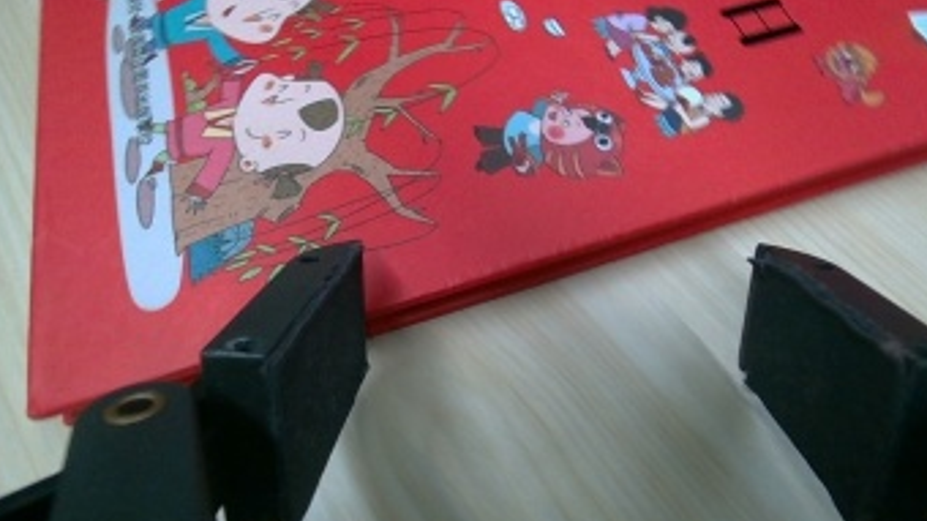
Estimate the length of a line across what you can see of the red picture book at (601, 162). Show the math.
Actual span ≈ 16.0 cm
Endpoints: (36, 162), (912, 162)
Span in pixels = 912 - 36 = 876 px
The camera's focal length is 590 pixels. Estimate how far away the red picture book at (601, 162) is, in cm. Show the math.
Depth = focal length * actual span / span in pixels = 590 * 16.0 / 876 = 10.8 cm
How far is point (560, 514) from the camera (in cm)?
9.6
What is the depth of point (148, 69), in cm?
11.3
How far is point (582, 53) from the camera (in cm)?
11.3
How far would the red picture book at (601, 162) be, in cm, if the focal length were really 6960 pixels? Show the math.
Depth = focal length * actual span / span in pixels = 6960 * 16.0 / 876 = 127.1 cm
